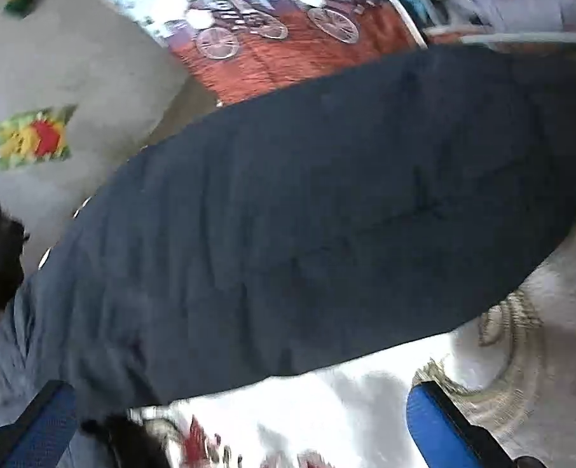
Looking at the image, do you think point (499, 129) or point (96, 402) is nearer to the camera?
point (499, 129)

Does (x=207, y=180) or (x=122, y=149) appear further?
(x=122, y=149)

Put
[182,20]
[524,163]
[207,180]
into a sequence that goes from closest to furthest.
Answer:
[524,163] → [207,180] → [182,20]

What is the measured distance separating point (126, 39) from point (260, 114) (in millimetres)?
2135

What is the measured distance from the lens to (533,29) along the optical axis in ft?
1.869

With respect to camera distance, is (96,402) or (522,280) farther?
(96,402)

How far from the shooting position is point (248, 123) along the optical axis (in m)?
0.213

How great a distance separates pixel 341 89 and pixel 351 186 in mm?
61

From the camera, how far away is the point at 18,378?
0.354 m

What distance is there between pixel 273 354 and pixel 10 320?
42.5cm

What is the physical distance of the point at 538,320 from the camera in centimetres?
12.5

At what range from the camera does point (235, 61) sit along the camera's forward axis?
91.8 centimetres

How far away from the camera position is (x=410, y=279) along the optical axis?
0.142 m

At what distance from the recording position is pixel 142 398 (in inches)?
7.40

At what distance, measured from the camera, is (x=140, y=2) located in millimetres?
801

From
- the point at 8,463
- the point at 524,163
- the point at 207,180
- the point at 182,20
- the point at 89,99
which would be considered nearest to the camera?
the point at 8,463

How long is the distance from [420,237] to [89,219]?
240mm

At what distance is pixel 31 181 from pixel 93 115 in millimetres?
486

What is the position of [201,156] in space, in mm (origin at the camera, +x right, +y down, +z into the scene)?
(-50, -46, 221)

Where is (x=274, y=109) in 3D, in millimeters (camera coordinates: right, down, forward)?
(-6, -68, 207)

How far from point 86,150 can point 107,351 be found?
1.993 meters

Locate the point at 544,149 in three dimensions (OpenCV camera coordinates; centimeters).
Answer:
(10.0, -3.5, 12.5)

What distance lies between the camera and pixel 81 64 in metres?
1.738
